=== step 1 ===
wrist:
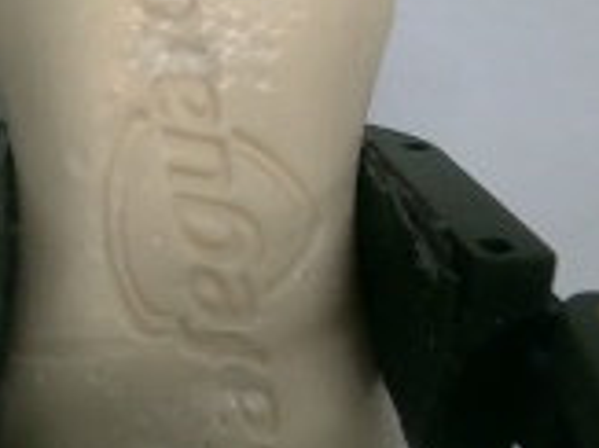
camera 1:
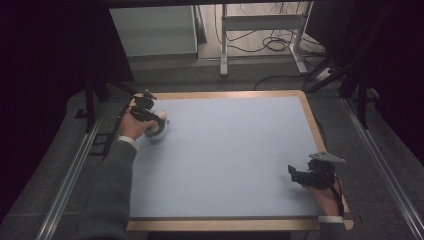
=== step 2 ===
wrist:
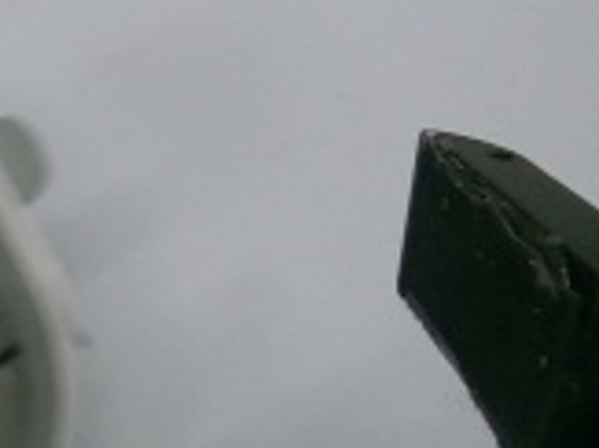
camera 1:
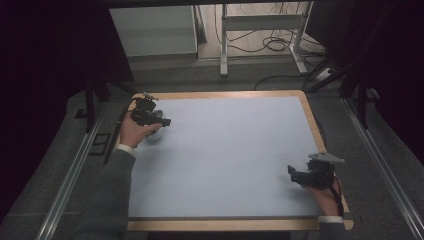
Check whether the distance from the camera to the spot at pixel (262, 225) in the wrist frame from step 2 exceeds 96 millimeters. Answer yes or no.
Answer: Yes.
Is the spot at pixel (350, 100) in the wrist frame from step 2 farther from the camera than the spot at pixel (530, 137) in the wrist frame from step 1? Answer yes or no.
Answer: Yes.
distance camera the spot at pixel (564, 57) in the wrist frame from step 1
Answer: 198 millimeters.
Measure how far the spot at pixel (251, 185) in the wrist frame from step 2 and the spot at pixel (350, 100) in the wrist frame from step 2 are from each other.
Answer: 40 millimeters.
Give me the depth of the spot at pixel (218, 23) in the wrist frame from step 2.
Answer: 235 millimeters.
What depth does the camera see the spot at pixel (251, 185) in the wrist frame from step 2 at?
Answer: 223 millimeters.
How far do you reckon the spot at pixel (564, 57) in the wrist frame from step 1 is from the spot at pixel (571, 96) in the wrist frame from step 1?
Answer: 10 millimeters.
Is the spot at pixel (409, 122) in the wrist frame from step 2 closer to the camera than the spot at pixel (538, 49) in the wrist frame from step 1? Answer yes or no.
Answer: No.
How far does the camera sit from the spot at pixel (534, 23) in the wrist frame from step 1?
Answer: 197 millimeters.
